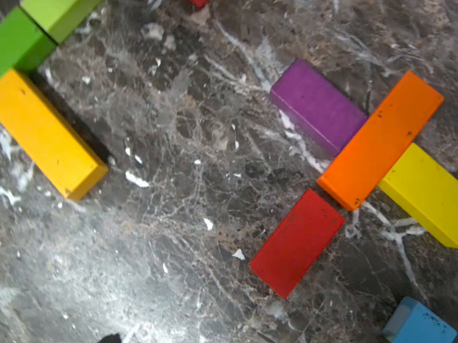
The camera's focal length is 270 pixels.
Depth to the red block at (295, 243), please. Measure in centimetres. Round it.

17 cm.

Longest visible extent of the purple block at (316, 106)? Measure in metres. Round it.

0.06 m.

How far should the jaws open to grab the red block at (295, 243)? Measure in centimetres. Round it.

3 cm.

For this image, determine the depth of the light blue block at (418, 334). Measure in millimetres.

159 mm.

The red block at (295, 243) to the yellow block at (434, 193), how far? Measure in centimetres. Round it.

9 cm.

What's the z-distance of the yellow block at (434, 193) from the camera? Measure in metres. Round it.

0.17 m.

